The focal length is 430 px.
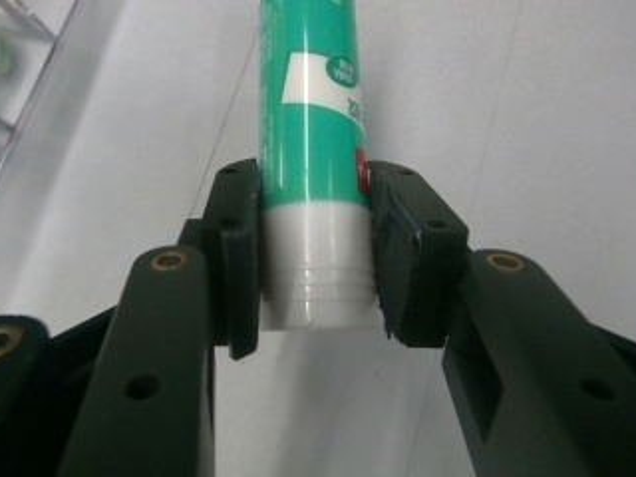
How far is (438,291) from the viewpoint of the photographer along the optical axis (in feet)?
0.257

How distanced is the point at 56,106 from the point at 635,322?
0.707 ft

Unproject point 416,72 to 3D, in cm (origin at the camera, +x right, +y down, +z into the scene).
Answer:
(3.5, -5.9, 15.7)

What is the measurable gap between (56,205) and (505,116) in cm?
16.5

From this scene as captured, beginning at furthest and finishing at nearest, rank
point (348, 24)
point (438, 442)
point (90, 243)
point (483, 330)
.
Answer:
point (90, 243) → point (438, 442) → point (348, 24) → point (483, 330)

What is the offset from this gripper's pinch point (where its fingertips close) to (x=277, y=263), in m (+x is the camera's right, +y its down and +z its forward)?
(-0.004, 0.009, -0.027)

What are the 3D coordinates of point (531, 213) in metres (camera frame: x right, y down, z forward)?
(0.068, -0.008, 0.144)

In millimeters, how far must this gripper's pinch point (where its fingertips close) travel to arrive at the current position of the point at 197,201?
60

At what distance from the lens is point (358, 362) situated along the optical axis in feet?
0.452

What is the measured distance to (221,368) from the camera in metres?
0.140

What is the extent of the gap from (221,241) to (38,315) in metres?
0.116

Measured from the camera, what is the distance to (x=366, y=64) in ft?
0.522

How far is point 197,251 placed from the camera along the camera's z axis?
2.98 inches

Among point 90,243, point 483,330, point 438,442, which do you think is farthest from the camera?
point 90,243

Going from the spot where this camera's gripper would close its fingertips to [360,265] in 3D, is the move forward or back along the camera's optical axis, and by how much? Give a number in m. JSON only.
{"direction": "back", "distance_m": 0.025}

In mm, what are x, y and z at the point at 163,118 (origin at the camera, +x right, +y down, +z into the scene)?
(-59, -46, 160)

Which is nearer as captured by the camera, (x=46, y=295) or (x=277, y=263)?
(x=277, y=263)

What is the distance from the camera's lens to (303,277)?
7.8cm

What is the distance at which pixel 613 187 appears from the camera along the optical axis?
14.5 cm

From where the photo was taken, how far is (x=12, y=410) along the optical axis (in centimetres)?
4.8

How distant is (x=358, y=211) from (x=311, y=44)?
0.037 metres

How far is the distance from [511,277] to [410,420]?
0.250 feet

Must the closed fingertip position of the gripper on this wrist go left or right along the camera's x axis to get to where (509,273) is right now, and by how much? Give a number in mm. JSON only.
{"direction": "right", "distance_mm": 36}

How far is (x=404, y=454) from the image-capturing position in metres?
0.131

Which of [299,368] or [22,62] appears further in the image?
[22,62]

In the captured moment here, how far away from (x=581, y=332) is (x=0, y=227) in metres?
0.183
